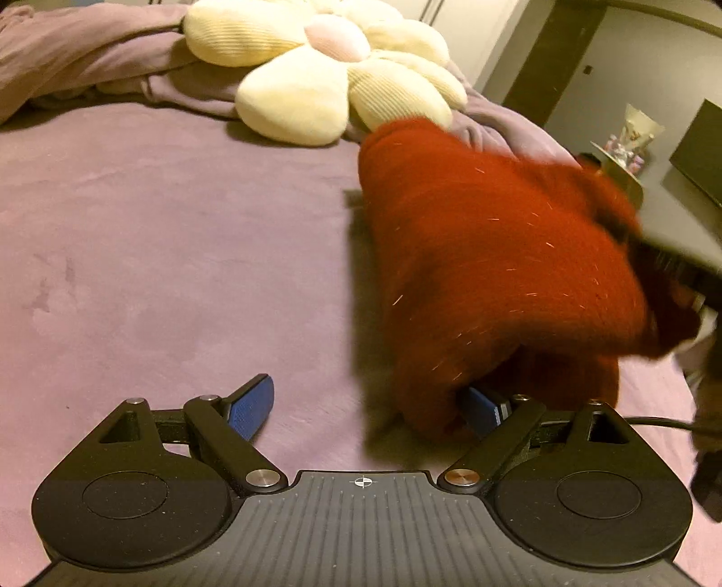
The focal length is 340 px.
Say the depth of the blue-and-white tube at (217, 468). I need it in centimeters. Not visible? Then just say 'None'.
None
In this photo, does the cream flower cushion at (316, 68) lie less than 30cm from the point the shot was taken from? Return a boolean. Not visible? Then just say 'None'.
false
At which pixel can you see a purple bed cover, and how far away, in centimeters? Not visible? Then just say 'None'.
(158, 249), 22.1cm
